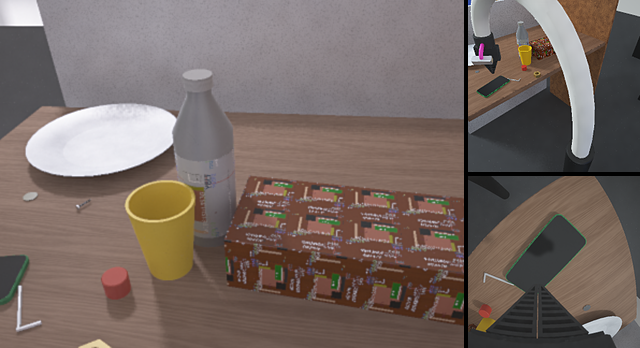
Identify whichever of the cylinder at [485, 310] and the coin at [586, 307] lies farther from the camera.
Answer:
The coin is the farther one.
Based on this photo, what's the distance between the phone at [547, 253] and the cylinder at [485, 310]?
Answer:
They're about 184 mm apart.
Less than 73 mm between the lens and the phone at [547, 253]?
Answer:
no
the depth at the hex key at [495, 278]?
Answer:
That's 178 mm.
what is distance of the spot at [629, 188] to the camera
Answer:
Its depth is about 939 mm.
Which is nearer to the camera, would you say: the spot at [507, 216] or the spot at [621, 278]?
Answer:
Pretty sure it's the spot at [507, 216].
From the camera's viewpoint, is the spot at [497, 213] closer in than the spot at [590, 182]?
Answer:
no
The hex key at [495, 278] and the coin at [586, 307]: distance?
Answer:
About 217 mm.
